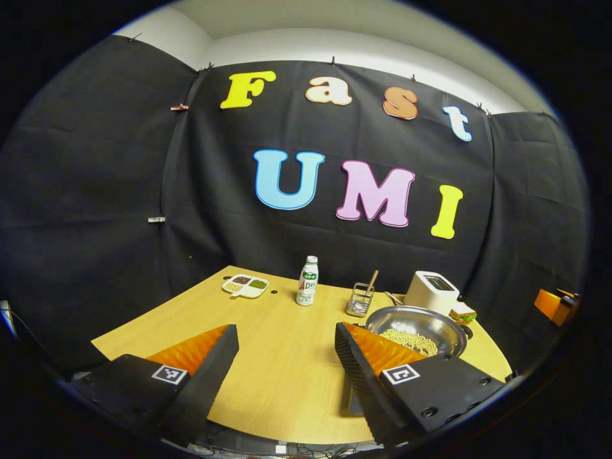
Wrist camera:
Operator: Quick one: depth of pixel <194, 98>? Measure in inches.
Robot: about 34.0in
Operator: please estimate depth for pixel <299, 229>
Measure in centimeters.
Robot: about 95.0cm
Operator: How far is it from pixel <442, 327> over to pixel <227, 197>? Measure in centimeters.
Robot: about 104.5cm
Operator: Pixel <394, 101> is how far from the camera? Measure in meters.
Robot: about 0.805m
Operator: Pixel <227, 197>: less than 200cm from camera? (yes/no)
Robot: yes
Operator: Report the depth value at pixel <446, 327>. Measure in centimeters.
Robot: about 41.8cm
